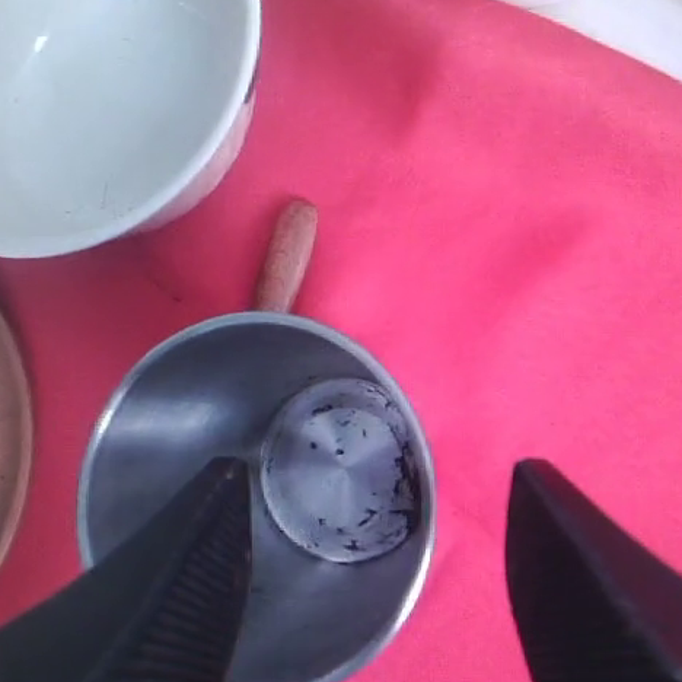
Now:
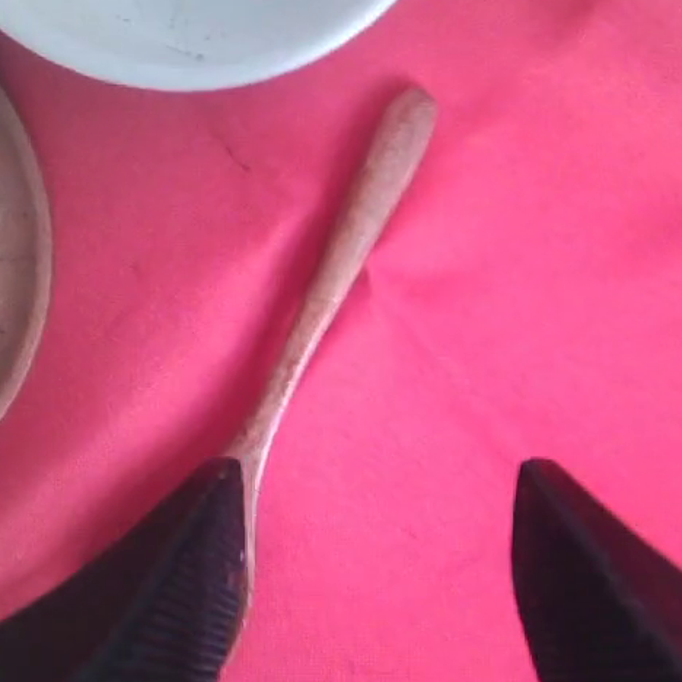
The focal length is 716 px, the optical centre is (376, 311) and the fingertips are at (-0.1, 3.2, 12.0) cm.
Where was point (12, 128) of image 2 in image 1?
out of view
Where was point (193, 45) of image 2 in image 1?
[118, 213]
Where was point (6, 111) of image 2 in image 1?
out of view
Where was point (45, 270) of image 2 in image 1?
[26, 419]
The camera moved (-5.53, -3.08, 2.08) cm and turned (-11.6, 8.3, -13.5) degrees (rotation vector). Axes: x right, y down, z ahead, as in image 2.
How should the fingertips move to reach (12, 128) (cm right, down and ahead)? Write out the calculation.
In image 1: out of view, so can't triangulate
Estimated depth ≈ 19.7 cm
Right of the camera = (x − centre x) × depth / focal length = (12 − 376) × 19.7 / 716 = -10.0 cm
Down from the camera = (y − centre y) × depth / focal length = (128 − 311) × 19.7 / 716 = -5.0 cm
From the fingertips = (right, down, depth) − fingertips = (-10.0, -5.0, 19.7) − (-0.1, 3.2, 12.0) = (-9.9, -8.2, 7.7) cm
Between the fingers? no
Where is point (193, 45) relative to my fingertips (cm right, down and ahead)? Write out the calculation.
In image 1: (118, 213)
Lens distortion: small
Without the rotation = (118, 213) rotated by (11.6, -8.3, 13.5) degrees = (27, -32)
Shift in x = 27 − 193 = -166 px
Pixels from centre = 27 − 376 = -349 px
Depth = (focal length × move right − pixels from centre × move ahead) / shift = (716 × (-5.53) − (-349) × 2.08) / (-166) = (-3959.48 − (-725.92)) / (-166) = -3233.56 / (-166) = 19.5 cm
Right of the camera = (x − centre x) × depth / focal length = (193 − 376) × 19.5 / 716 = -5.0 cm
Down from the camera = (y − centre y) × depth / focal length = (45 − 311) × 19.5 / 716 = -7.2 cm
From the fingertips = (right, down, depth) − fingertips = (-5.0, -7.2, 19.5) − (-0.1, 3.2, 12.0) = (-4.9, -10.4, 7.5) cm
Between the fingers? no
